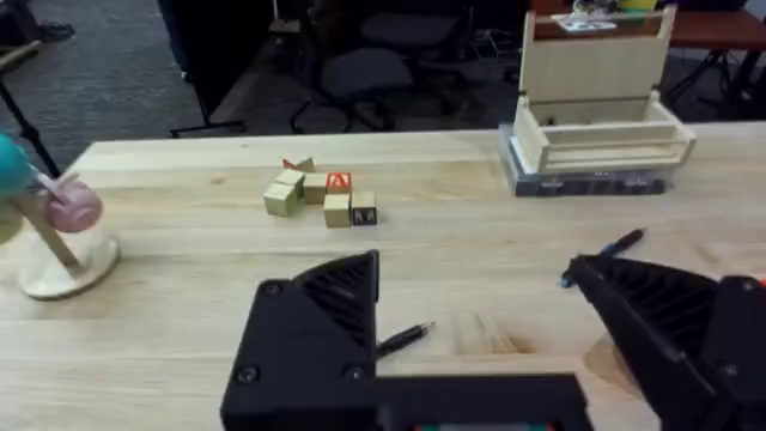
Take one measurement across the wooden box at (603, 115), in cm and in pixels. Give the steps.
Actual size ≈ 17.2 cm
Edges: (601, 37), (605, 170)
Size in the image = sqrt((605 - 601)^2 + (170 - 37)^2) = 133 px
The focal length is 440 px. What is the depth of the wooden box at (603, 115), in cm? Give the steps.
Distance from the camera = focal length * actual size / size in the image = 440 * 17.2 / 133 = 56.9 cm
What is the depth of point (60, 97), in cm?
246.1
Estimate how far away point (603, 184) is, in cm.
53.5
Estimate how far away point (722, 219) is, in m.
0.50
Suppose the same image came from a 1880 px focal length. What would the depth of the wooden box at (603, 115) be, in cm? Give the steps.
Distance from the camera = focal length * actual size / size in the image = 1880 * 17.2 / 133 = 243.1 cm
